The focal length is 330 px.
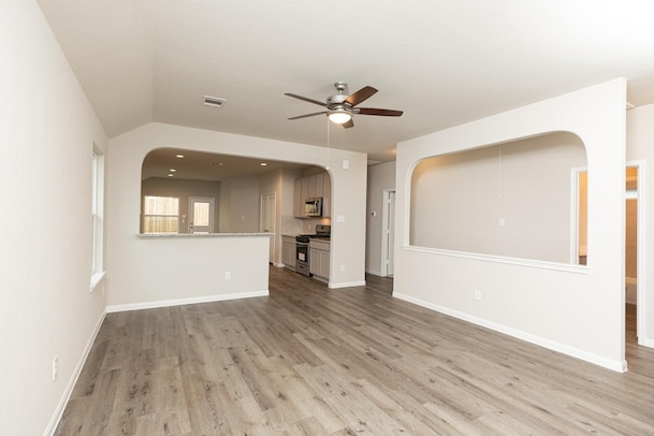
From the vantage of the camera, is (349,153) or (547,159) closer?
(547,159)

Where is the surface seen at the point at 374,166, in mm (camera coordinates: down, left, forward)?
(-1202, -1112, 7762)

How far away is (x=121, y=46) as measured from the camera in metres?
2.20

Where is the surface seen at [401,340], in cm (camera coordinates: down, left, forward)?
(132, -79, 354)

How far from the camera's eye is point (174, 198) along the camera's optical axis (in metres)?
10.6

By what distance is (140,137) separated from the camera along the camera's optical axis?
14.5 feet

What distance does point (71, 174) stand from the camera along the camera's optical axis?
233 centimetres

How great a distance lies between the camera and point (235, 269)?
17.1 feet

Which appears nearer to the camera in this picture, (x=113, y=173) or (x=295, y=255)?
(x=113, y=173)

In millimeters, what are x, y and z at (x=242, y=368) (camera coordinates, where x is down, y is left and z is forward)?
(1288, 725, 2828)

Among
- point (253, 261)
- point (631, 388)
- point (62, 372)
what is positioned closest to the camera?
point (62, 372)

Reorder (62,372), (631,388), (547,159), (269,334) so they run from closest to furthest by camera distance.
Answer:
(62,372)
(631,388)
(269,334)
(547,159)

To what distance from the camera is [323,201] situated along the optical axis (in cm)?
728

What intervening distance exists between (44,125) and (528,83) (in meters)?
3.69

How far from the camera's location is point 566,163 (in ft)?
13.7

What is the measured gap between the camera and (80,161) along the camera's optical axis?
2.61 m

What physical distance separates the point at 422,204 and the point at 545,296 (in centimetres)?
308

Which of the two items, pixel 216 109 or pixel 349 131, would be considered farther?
pixel 349 131

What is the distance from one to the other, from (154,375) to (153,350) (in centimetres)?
55

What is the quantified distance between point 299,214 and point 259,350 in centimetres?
536

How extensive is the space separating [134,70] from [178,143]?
2.09 m

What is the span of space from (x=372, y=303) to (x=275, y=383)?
2706 millimetres

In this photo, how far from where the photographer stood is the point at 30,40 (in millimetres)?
1517
